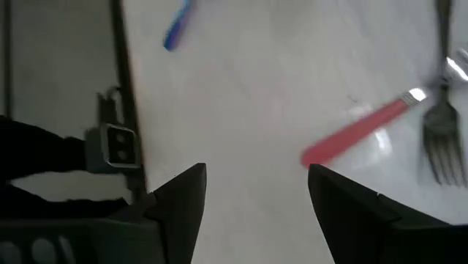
Operator: Suppose the robot picks up the red-handled fork seen at 359,132, then the grey fork seen at 442,110. Which way does its hand move between the picks, right or left?
Robot: right
Operator: Would a gripper moving from the grey fork seen at 442,110 to the red-handled fork seen at 359,132 need to go leftward in the frame?
Robot: yes
